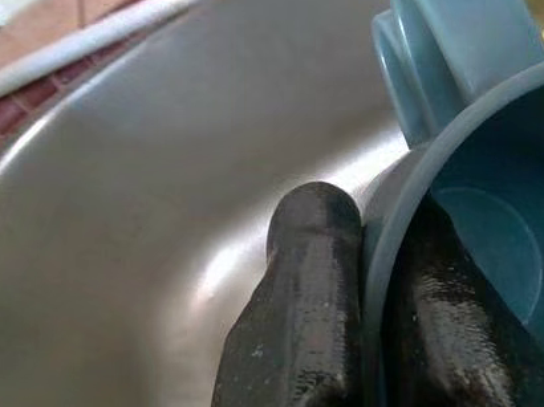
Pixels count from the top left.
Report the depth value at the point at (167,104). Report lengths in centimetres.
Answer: 24.2 centimetres from the camera.
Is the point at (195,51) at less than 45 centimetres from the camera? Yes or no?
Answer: Yes.
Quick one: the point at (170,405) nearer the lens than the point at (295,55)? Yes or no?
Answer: No.
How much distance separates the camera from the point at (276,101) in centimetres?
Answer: 25.7 centimetres.
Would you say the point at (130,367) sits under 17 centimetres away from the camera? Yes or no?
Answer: No.
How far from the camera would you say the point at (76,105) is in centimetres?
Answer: Roughly 23.2 centimetres from the viewpoint.
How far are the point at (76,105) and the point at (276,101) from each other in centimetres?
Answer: My estimate is 8.9 centimetres.
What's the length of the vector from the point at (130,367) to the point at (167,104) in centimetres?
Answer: Close to 13.4 centimetres.
